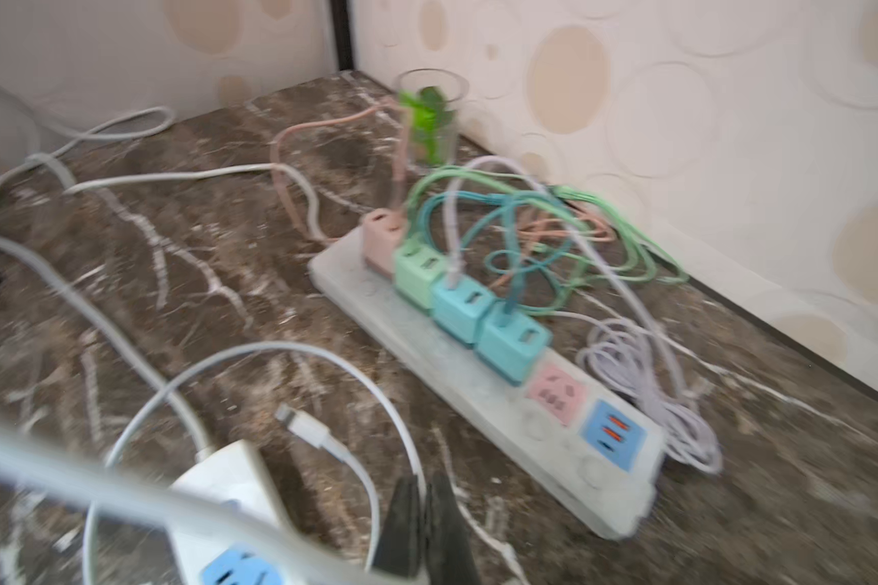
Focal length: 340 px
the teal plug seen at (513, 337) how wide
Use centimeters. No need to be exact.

4 cm.

